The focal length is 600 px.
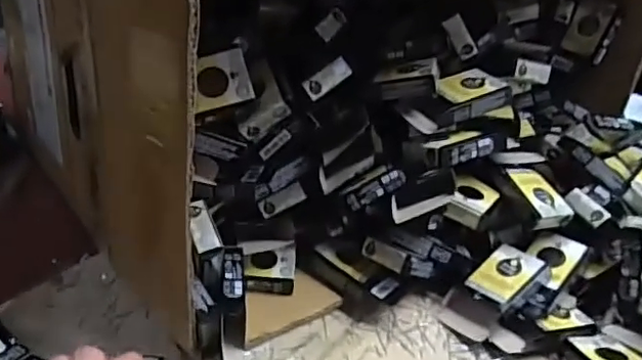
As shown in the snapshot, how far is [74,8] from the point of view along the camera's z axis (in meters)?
0.478

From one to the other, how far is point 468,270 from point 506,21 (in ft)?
0.968

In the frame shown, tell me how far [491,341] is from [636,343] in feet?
0.394

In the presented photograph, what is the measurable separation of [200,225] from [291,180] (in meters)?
0.116

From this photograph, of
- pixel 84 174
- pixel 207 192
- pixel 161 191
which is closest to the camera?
pixel 161 191

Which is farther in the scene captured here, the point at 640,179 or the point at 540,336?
the point at 640,179

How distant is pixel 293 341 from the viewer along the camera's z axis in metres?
0.536

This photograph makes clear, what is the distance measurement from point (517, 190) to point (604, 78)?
0.890ft

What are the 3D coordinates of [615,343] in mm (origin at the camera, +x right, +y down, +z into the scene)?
(255, 142, 541)

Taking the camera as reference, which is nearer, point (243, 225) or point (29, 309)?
point (29, 309)

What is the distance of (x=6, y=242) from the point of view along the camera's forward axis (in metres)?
0.607

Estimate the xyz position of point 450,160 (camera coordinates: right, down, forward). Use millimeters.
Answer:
(114, -18, 551)

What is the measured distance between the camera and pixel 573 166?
2.081 ft

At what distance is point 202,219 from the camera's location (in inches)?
18.54

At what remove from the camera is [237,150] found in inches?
19.96

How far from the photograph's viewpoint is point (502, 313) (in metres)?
0.550

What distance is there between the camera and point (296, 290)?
572 millimetres

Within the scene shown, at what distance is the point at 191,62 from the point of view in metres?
0.350

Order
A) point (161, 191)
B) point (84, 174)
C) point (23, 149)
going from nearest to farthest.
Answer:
point (161, 191) < point (84, 174) < point (23, 149)

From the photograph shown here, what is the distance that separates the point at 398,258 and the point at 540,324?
0.138 meters

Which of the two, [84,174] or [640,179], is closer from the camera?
[84,174]

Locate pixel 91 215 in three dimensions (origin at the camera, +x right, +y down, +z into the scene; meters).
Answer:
(-0.231, 0.035, 0.591)

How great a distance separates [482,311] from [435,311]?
0.153ft
